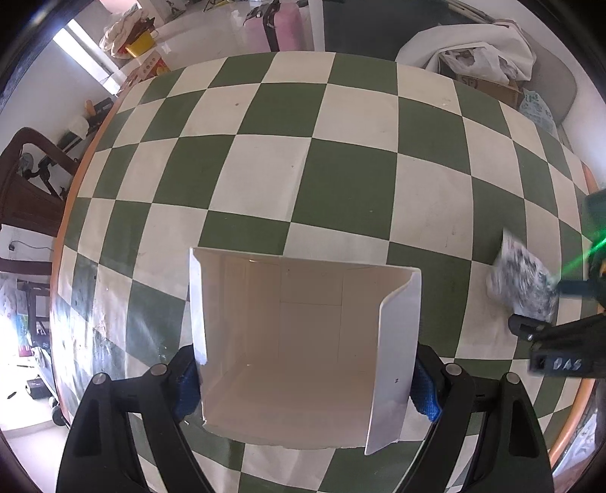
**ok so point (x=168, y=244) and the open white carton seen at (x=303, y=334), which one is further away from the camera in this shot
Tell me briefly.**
point (x=168, y=244)

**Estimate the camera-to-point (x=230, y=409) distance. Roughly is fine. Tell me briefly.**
Estimated at 9 cm.

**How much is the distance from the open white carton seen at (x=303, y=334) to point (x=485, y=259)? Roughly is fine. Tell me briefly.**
approx 16 cm

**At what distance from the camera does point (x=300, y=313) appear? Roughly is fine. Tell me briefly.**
The camera is 13 cm from point (x=300, y=313).

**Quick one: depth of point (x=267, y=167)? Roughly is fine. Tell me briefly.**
The camera is 19 cm from point (x=267, y=167).

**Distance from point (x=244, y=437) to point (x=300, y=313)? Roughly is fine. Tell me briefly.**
It comes to 8 cm.

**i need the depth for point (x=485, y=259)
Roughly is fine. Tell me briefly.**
Point (x=485, y=259) sits about 15 cm away.

